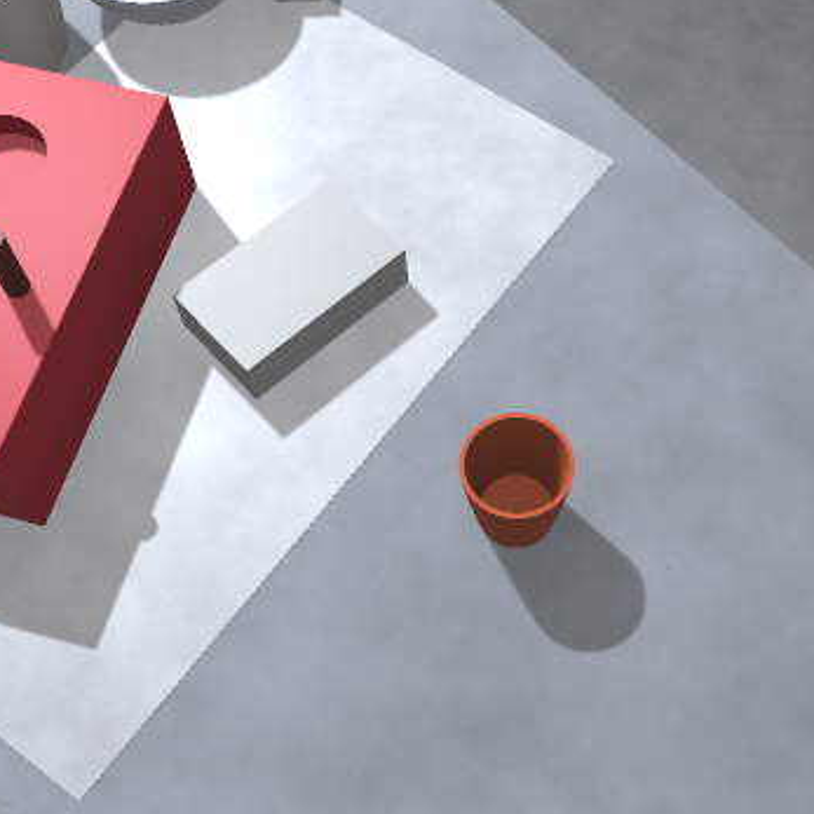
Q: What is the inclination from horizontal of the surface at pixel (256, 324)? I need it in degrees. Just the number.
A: 0
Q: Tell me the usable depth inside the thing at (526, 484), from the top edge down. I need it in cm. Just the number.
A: 4.6
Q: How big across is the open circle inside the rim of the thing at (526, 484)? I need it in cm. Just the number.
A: 4.4
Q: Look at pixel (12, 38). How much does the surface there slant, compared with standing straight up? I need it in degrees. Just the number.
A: 3
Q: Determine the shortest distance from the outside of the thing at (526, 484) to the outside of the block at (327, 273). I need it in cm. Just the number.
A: 10.1
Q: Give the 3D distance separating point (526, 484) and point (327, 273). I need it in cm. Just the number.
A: 13.6
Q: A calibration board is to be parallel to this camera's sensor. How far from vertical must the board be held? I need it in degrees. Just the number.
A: 63
